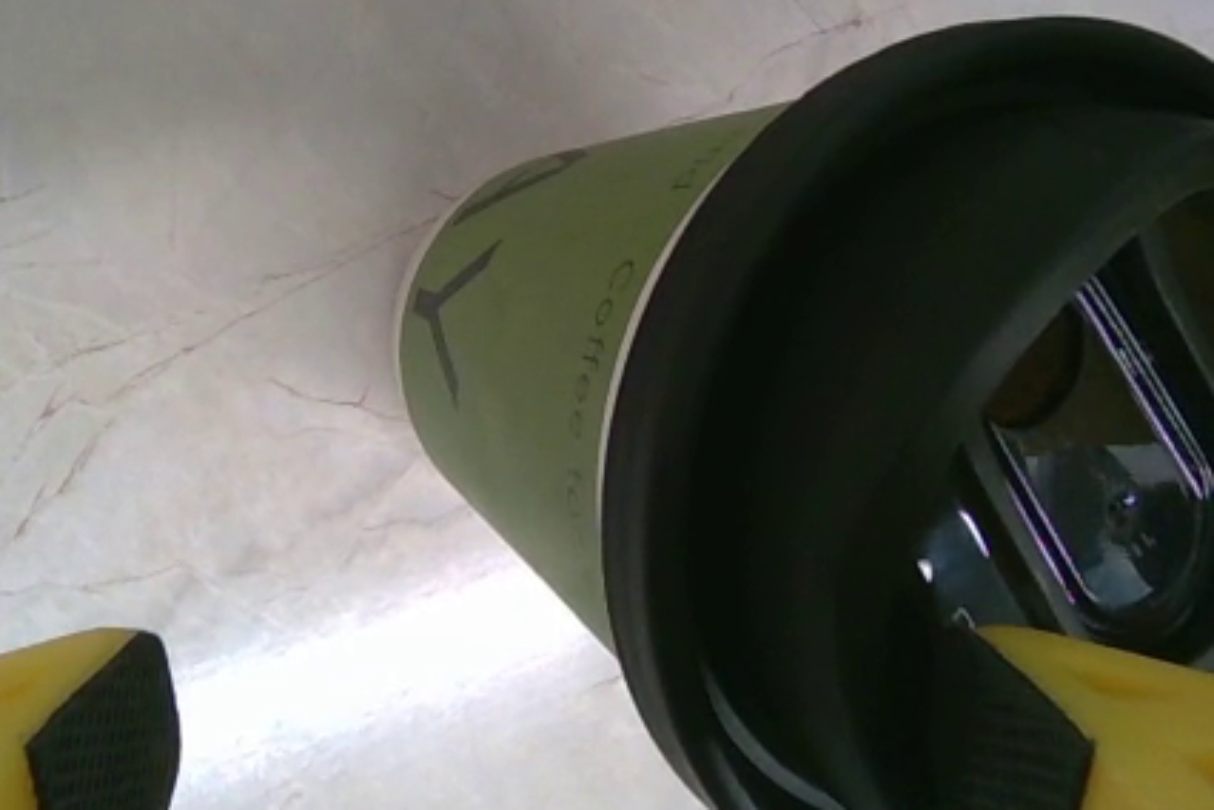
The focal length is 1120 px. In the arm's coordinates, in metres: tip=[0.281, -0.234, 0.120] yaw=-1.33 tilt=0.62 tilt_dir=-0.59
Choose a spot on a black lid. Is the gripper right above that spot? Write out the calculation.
Black lid: pixel (844, 432)
Where the gripper would land: (251, 449)
Offset right in the image ≈ 0.017 m
Offset up in the image ≈ 0.023 m
Image right, in the arm's axes = (cos(yaw), sin(yaw)) = (cos(-1.33), sin(-1.33)) = (0.238, -0.971)
Image up, in the arm's axes = (-sin(yaw), cos(yaw)) = (0.971, 0.238)
Move = offset right * image right + offset up * image up = 0.017 * (0.238, -0.971) + 0.023 * (0.971, 0.238) = (0.026, -0.011) m
Goal = tip + move = (0.281, -0.234) + (0.026, -0.011) = (0.307, -0.245) m
Length of the move = sqrt(0.026^2 + (-0.011)^2) = 0.028 m
Lined up (within 0.02 m)? 0.028 >= 0.02, so no
